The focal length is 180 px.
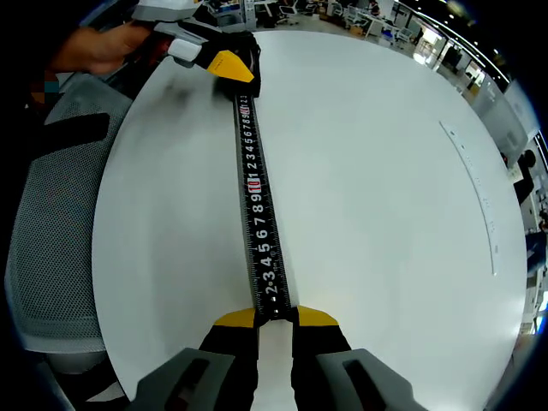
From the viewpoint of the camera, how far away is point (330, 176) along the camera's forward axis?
0.515ft

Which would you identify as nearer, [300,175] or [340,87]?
[300,175]

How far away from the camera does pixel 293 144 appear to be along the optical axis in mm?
167

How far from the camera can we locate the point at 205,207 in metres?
0.150

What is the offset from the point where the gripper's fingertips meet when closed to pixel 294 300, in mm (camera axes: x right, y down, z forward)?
(10, 2, 3)

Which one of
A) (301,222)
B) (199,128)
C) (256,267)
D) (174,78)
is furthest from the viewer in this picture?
(174,78)

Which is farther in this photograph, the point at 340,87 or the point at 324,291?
the point at 340,87

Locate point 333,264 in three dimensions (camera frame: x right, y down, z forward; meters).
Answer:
(0.045, 0.037, 0.136)

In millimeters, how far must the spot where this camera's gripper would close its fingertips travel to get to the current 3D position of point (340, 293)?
47

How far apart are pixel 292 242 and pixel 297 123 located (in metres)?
0.126

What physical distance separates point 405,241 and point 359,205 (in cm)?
6.0

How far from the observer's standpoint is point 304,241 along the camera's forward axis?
0.463 ft

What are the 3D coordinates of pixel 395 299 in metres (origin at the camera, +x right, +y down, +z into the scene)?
(0.106, 0.073, 0.125)

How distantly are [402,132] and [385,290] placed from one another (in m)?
0.196

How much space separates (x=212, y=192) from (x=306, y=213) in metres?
0.084

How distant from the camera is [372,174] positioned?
0.518ft

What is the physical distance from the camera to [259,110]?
182 mm

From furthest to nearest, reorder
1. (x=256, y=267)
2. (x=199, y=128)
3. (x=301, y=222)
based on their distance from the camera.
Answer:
(x=199, y=128) > (x=301, y=222) > (x=256, y=267)

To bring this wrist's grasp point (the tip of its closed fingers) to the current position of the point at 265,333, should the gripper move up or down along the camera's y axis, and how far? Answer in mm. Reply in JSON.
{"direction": "down", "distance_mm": 28}

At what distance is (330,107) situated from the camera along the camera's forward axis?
184 mm

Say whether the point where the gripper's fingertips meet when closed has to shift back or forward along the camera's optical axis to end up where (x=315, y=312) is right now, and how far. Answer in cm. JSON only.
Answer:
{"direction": "back", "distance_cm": 3.2}

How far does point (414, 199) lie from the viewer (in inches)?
5.95

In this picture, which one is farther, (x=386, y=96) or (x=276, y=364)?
(x=386, y=96)

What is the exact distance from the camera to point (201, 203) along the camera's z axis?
0.151 meters

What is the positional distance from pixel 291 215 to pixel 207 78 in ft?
0.868

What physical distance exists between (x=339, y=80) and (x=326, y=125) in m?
0.120

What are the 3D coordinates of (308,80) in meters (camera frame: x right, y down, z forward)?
(0.046, -0.195, 0.201)
